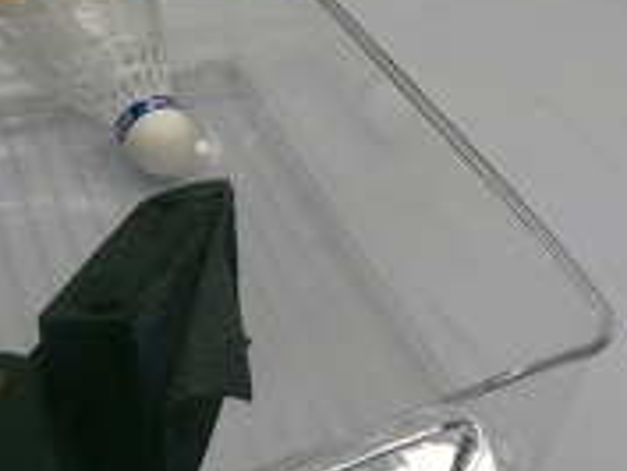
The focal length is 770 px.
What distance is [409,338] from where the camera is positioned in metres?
0.251

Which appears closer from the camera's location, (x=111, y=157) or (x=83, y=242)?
(x=83, y=242)

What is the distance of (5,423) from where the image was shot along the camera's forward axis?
0.070m

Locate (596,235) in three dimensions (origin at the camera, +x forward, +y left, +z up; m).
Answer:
(0.295, -0.113, 0.000)

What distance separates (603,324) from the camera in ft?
0.512

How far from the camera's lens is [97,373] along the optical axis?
7.7 cm

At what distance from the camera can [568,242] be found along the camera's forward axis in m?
0.291

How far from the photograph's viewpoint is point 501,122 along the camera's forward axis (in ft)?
1.150

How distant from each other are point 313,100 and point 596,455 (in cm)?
16.3

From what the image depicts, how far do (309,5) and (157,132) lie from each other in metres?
0.070

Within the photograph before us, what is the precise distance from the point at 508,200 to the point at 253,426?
99 mm

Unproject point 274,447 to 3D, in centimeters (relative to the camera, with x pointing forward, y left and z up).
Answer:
(21.9, 1.1, -6.1)

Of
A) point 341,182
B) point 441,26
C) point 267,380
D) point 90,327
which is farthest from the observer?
point 441,26

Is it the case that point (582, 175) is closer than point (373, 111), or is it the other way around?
point (373, 111)

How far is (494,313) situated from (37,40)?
200mm

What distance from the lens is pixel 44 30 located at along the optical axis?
29.8 centimetres

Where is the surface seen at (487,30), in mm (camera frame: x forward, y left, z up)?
(414, -94, 110)

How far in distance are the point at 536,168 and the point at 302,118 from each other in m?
0.102

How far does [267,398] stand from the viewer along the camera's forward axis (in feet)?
0.761

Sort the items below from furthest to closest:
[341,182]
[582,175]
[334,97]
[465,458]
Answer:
1. [582,175]
2. [341,182]
3. [334,97]
4. [465,458]

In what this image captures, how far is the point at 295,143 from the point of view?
324mm

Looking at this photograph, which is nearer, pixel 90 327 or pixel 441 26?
pixel 90 327

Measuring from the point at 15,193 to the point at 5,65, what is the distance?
0.294 ft
